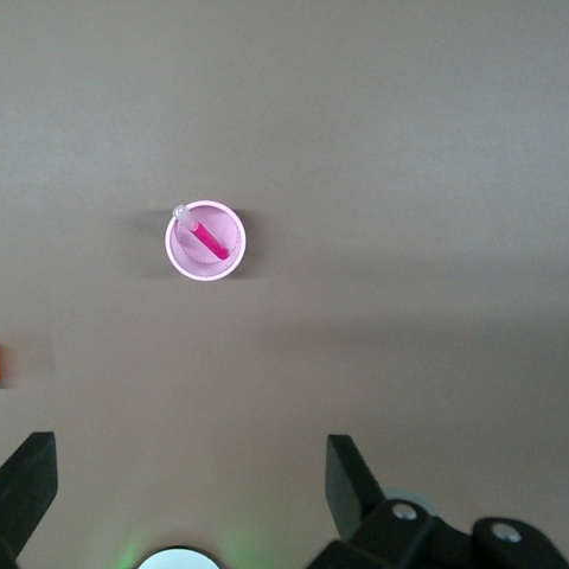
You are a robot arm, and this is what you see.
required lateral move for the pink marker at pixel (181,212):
left
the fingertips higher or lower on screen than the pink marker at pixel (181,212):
lower
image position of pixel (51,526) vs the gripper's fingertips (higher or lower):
lower
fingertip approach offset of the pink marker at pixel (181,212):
346mm
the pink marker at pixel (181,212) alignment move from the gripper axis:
32mm left, then 115mm up
